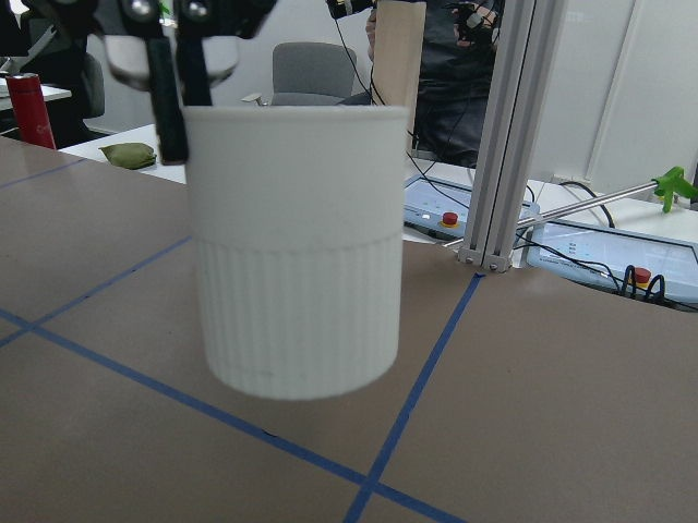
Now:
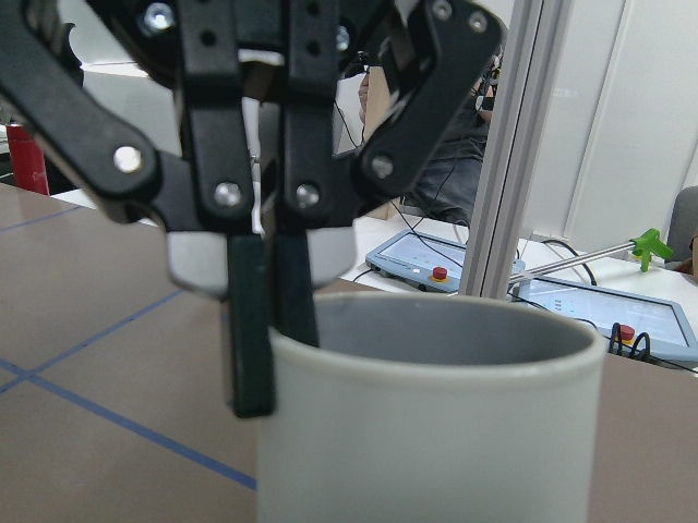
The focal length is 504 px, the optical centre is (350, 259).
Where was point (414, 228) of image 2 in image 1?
[426, 173]
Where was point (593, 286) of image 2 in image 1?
[611, 228]
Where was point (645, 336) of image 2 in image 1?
[660, 278]
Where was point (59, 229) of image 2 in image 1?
[63, 182]
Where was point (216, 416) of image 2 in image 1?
hidden
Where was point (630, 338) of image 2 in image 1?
[646, 281]
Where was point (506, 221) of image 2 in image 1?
[514, 159]
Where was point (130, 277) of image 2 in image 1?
[133, 228]
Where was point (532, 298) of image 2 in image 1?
[546, 241]
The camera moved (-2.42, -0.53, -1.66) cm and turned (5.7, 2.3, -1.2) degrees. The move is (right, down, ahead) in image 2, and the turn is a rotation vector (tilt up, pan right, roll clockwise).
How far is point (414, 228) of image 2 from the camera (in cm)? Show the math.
Match in image 1: (426, 173)
Lens distortion: small
Corrected for the turn = (426, 173) rotated by (-5.7, -2.3, 1.2) degrees = (406, 226)
Shift in x = 406 - 414 = -8 px, too small to triangulate
Depth by eye ~ 134.6 cm
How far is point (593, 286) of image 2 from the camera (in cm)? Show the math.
Match in image 1: (611, 228)
Lens distortion: small
Corrected for the turn = (611, 228) rotated by (-5.7, -2.3, 1.2) degrees = (586, 283)
Shift in x = 586 - 593 = -7 px, too small to triangulate
Depth by eye ~ 107.1 cm
